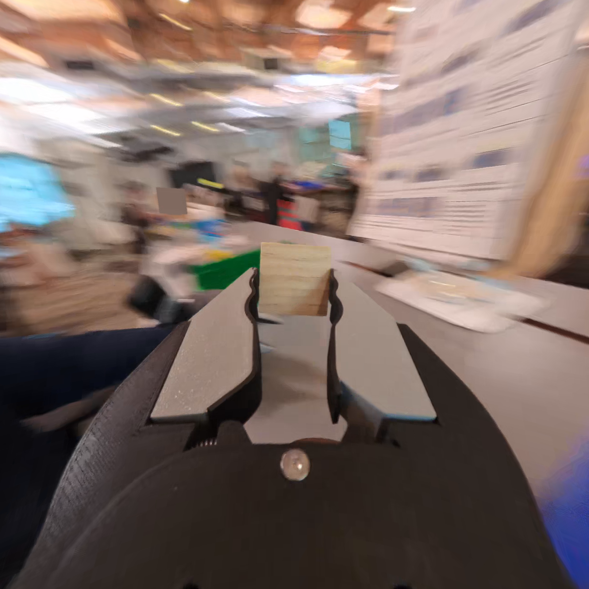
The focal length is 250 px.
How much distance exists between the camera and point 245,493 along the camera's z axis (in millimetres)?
46

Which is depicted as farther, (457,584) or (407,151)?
(407,151)

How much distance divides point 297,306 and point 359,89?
6377mm

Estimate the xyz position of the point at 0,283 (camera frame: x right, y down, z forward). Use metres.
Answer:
(-3.649, -0.139, 3.063)

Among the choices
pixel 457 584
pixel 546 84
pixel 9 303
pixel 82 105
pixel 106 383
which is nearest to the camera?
pixel 457 584

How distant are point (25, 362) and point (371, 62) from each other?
21.576ft

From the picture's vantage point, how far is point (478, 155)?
335 millimetres

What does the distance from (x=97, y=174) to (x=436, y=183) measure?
590.6 cm

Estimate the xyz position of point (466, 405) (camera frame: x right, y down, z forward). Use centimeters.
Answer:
(4.5, 2.9, 6.5)

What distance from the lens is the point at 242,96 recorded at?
4.495 m

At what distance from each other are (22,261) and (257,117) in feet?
14.750

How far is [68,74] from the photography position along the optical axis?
3.454 metres

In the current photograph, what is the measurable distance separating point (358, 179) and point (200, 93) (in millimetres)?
3278

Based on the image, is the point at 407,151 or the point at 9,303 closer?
the point at 407,151

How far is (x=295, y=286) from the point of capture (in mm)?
136

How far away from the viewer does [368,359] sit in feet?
0.255

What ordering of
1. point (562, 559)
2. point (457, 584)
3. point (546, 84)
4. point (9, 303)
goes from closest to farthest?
point (457, 584) < point (562, 559) < point (546, 84) < point (9, 303)

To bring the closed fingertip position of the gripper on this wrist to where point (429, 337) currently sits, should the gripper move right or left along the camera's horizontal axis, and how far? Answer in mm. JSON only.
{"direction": "right", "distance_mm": 224}

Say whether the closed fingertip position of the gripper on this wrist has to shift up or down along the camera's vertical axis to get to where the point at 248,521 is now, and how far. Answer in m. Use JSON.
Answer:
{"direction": "down", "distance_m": 0.053}

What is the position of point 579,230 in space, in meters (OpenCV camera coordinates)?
(2.282, -0.515, 1.980)

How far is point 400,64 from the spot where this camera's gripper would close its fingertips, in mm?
536

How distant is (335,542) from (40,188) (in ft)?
20.938

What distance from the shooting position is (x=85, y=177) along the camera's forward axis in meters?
4.531

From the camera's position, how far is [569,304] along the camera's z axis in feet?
1.386

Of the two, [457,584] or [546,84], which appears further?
[546,84]

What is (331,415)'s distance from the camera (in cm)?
28.6

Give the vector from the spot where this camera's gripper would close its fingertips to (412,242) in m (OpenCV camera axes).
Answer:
(0.203, -0.076, 0.272)
